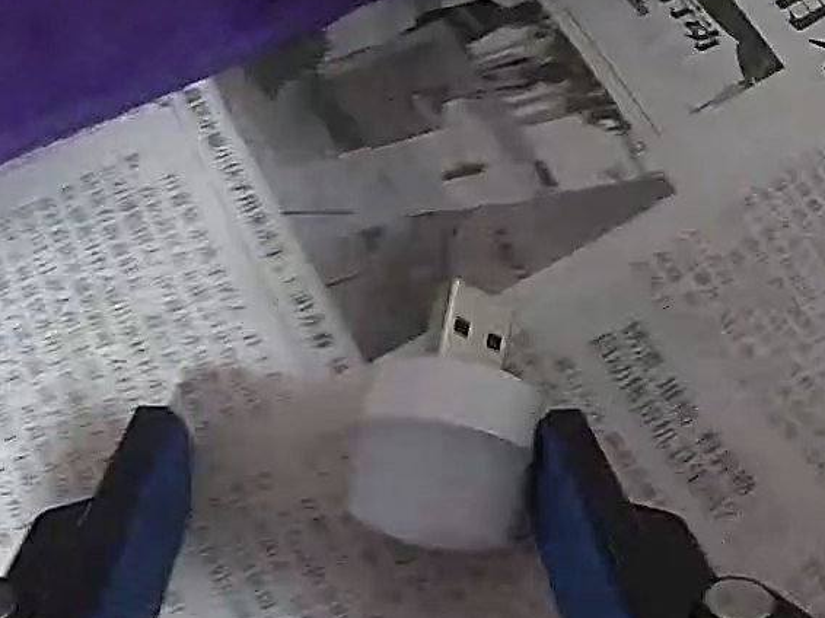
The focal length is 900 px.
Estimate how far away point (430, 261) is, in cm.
14.0
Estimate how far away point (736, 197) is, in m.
0.145
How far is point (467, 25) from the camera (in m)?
0.157
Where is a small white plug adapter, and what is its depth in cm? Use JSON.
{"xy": [440, 443], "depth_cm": 11.0}
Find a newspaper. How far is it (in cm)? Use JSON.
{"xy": [796, 200], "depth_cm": 14.5}
